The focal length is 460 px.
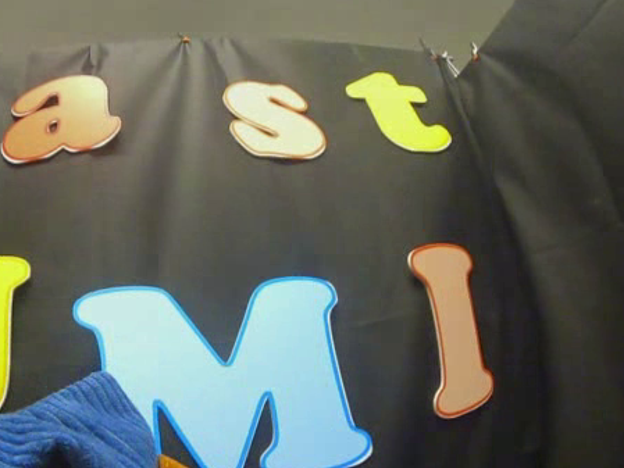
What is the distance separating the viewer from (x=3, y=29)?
5.509ft

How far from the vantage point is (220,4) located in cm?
203.2

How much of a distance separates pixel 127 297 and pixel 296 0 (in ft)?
7.249

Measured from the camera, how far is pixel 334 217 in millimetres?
679

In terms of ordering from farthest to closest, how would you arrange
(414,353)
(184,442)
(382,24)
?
(382,24) > (414,353) > (184,442)

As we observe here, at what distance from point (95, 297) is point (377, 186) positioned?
19.10 inches

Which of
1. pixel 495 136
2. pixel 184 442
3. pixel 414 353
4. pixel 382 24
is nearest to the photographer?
pixel 184 442

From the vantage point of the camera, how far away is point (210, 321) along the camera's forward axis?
531mm

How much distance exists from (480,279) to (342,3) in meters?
2.099

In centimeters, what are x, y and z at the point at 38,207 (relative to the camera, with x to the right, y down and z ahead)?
(-39.5, -4.9, 56.0)

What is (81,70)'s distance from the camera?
751 millimetres

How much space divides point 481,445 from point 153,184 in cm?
67.9

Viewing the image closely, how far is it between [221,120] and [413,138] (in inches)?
14.69

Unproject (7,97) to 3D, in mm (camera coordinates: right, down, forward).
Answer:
(-555, -316, 670)

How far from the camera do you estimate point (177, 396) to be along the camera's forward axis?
1.503ft

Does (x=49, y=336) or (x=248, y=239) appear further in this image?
(x=248, y=239)

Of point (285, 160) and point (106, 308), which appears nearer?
point (106, 308)

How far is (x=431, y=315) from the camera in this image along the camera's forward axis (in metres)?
0.640

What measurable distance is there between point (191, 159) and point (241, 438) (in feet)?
1.534

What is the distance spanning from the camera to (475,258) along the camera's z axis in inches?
28.94

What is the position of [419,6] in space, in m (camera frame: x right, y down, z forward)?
(0.773, -1.467, 2.277)

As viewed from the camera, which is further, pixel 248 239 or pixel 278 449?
pixel 248 239

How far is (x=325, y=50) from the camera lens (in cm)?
96.2
